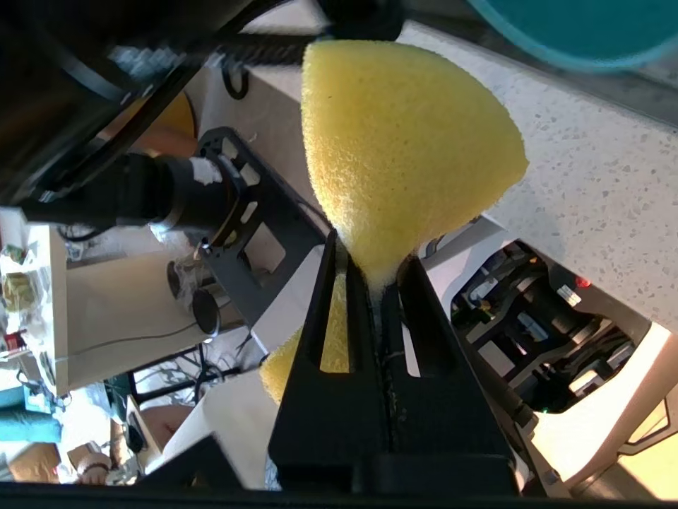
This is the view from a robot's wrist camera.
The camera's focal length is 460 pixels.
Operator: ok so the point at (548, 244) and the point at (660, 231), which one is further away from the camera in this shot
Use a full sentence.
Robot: Of the point at (548, 244) and the point at (660, 231), the one sitting further away is the point at (548, 244).
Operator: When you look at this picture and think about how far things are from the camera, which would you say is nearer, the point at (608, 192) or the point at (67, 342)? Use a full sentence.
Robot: In the comparison between the point at (608, 192) and the point at (67, 342), the closer to the camera is the point at (608, 192).
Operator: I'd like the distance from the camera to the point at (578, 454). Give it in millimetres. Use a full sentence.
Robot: From where the picture was taken, the point at (578, 454) is about 1008 millimetres away.
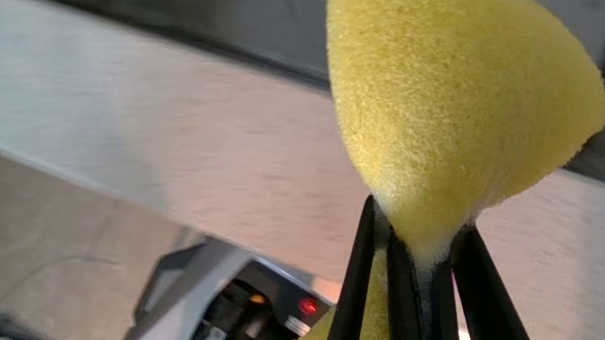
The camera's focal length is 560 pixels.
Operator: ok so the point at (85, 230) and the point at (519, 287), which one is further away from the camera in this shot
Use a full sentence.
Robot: Of the point at (85, 230) and the point at (519, 287), the one sitting further away is the point at (85, 230).
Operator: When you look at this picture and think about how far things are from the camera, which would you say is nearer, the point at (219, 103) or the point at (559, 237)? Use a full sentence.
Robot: In the comparison between the point at (219, 103) and the point at (559, 237), the closer to the camera is the point at (559, 237).
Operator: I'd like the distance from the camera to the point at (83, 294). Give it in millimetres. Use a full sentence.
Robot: From where the picture was taken, the point at (83, 294) is about 1487 millimetres away.
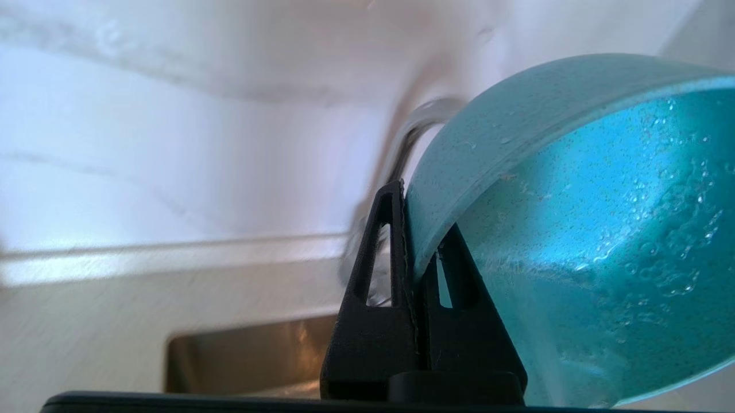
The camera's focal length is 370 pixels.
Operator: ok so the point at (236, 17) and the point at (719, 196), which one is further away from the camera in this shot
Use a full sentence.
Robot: Of the point at (236, 17) and the point at (719, 196), the one sitting further away is the point at (236, 17).
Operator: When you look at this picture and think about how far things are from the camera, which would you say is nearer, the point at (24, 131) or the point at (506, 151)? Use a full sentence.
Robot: In the comparison between the point at (24, 131) and the point at (506, 151), the closer to the camera is the point at (506, 151).
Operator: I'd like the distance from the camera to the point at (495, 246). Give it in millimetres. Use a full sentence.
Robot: From where the picture was taken, the point at (495, 246) is about 156 millimetres away.
